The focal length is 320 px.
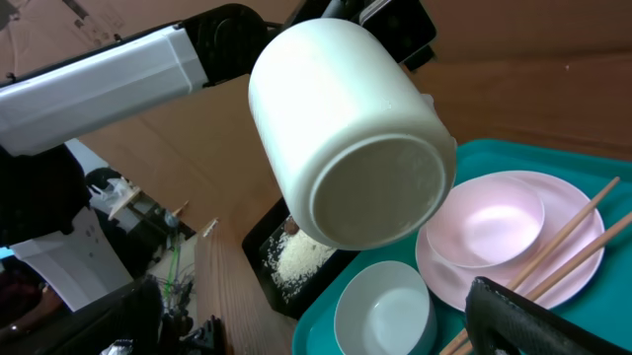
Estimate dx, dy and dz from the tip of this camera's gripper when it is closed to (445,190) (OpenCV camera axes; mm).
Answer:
(44, -30, 10)

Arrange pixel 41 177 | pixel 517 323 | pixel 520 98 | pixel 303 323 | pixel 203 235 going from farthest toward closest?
pixel 203 235 > pixel 520 98 > pixel 303 323 > pixel 41 177 > pixel 517 323

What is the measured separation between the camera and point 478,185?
39.1cm

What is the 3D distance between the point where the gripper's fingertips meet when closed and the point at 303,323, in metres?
0.399

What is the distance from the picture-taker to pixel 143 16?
79.0cm

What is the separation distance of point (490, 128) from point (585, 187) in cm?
18.3

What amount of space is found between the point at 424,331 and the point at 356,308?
0.356 ft

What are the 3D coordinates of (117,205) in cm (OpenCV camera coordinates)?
(-209.3, 31.6, 339.3)

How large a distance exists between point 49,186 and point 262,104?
0.916ft

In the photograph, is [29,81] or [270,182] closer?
[29,81]

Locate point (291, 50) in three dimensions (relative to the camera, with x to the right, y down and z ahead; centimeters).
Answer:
(-0.9, -5.0, 12.7)

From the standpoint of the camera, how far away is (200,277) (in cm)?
80.3

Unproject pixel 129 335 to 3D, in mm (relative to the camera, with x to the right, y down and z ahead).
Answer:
(-47, 41, 81)

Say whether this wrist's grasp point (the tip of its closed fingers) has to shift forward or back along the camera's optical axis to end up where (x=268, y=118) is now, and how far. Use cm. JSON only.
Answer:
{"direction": "forward", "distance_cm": 2.8}

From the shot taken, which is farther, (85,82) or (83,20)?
(83,20)

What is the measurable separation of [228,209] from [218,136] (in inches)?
9.04

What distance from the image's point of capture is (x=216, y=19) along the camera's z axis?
270mm

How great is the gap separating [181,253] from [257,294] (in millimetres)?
3064

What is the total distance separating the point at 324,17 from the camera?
11.42 inches

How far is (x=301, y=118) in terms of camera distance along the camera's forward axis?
0.103m

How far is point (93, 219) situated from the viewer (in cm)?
34.6

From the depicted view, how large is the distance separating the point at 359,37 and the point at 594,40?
53.1 cm

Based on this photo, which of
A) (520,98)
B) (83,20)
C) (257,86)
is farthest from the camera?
(83,20)

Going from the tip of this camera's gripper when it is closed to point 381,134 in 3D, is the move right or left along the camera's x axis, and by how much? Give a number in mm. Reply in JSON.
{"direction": "right", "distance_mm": 19}

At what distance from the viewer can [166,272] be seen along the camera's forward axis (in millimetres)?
3249

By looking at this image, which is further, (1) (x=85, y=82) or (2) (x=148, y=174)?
(2) (x=148, y=174)

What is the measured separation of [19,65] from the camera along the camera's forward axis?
744mm
